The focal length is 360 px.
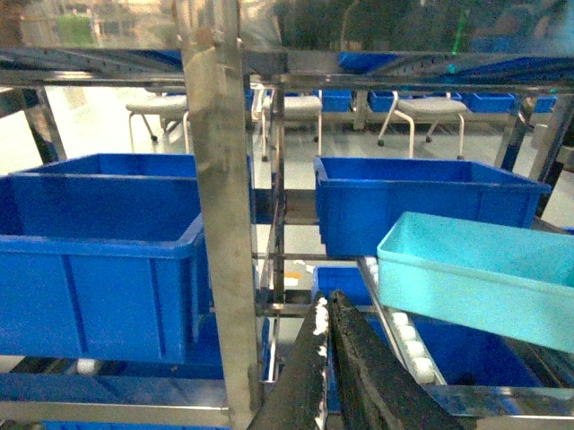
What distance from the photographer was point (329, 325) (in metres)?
0.096

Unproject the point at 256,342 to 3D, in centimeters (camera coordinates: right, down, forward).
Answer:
(-3.7, 12.2, 36.4)

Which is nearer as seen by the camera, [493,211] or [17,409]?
[17,409]

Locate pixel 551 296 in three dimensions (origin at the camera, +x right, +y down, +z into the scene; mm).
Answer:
(346, 100, 480)

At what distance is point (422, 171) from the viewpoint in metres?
1.074

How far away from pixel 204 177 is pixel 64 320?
31.2cm

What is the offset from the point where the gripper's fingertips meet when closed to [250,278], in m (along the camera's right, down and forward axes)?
(-0.046, 0.026, 0.212)

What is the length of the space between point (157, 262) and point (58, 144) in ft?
2.817

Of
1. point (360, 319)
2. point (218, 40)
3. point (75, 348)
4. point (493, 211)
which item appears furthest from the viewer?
point (493, 211)

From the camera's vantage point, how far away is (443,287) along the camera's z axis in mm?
544

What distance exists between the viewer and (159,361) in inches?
18.17

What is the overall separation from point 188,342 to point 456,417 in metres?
0.333

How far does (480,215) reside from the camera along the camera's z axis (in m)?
0.788

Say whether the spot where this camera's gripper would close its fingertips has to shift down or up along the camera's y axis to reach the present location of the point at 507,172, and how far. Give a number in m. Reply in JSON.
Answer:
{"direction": "up", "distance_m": 0.148}

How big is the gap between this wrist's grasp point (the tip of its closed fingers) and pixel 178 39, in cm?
19.9

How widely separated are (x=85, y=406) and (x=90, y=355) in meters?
0.061

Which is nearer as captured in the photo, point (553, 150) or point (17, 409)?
point (17, 409)

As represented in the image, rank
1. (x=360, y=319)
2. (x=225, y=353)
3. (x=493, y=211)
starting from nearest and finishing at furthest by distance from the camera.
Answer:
1. (x=360, y=319)
2. (x=225, y=353)
3. (x=493, y=211)

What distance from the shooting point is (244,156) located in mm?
258

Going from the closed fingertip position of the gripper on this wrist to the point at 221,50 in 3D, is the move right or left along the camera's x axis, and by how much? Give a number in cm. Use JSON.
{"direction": "left", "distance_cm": 5.3}

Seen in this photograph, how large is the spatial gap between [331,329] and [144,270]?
35.8 cm

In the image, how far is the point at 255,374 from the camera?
380mm

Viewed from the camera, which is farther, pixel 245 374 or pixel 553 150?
pixel 553 150

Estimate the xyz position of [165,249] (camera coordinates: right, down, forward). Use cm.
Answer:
(-13.9, 3.0, 39.3)

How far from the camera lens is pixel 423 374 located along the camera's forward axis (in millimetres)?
466

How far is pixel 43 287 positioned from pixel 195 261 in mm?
175

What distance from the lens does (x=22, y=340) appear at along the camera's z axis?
17.79 inches
